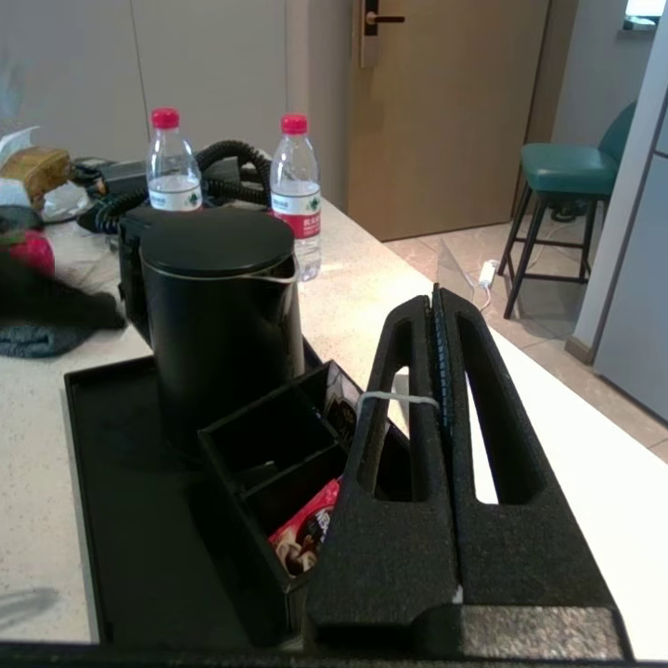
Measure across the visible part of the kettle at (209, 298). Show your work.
Actual size ~ 17.2 cm
Edges: (204, 209), (218, 419)
Size in the image = sqrt((218 - 204)**2 + (419 - 209)**2) = 210 px
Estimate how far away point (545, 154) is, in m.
2.218
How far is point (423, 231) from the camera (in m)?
3.004
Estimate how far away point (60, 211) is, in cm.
92.4
